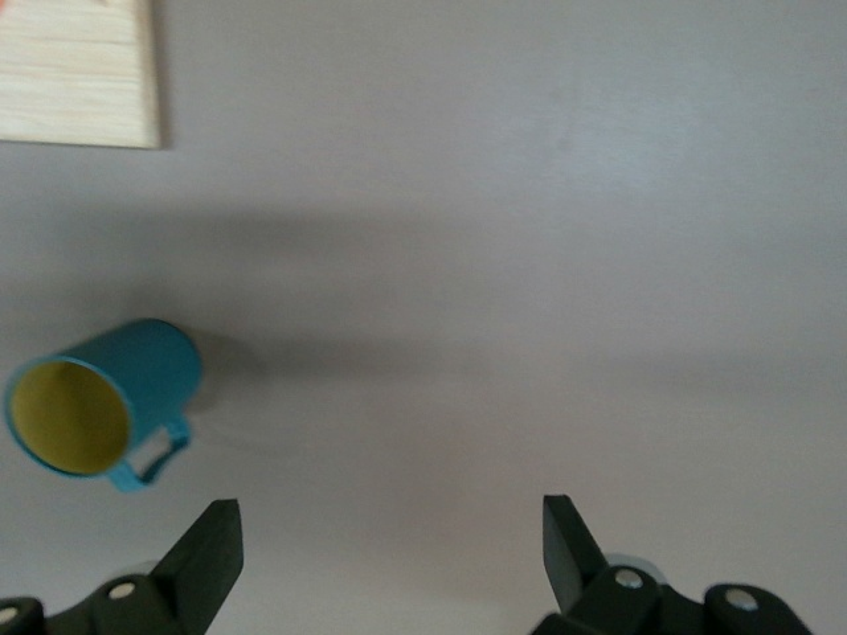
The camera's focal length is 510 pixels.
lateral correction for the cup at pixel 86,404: left
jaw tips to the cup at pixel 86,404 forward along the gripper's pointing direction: 193 mm
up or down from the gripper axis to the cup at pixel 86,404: down
